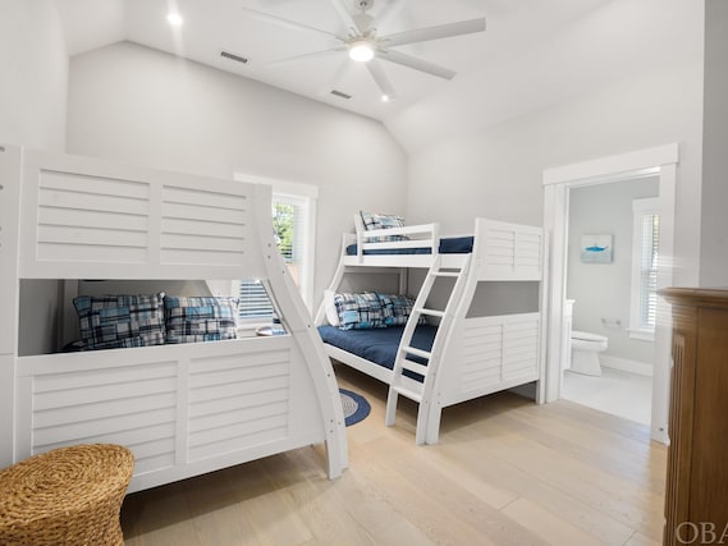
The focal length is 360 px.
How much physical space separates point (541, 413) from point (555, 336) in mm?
668

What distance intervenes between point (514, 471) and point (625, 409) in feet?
5.43

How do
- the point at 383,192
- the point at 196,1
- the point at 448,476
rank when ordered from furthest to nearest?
1. the point at 383,192
2. the point at 196,1
3. the point at 448,476

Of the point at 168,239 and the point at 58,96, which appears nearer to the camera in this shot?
the point at 168,239

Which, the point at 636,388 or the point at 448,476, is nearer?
the point at 448,476

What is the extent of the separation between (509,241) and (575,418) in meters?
1.46

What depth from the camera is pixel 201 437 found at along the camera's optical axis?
1.55 metres

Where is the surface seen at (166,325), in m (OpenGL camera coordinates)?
(-1.33, -0.35, -2.42)

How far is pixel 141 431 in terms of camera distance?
56.0 inches

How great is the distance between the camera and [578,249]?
15.7 feet

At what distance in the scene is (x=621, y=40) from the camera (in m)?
2.55

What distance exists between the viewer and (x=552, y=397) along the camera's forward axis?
10.5ft

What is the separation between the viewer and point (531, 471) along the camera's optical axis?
207 centimetres

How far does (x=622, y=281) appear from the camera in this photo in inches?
171

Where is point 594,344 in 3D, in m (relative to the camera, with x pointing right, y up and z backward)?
(2.48, -0.77, -4.01)

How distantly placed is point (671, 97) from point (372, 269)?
286cm

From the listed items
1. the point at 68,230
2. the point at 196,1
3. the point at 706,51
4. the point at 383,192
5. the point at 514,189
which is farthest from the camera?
the point at 383,192

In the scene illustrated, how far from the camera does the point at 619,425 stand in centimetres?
274

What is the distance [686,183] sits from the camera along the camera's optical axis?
7.93 ft

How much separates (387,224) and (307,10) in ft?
6.80

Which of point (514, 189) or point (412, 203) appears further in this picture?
point (412, 203)

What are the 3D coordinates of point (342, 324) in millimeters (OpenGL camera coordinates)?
(-220, -506, -3599)

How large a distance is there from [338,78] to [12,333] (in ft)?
7.96
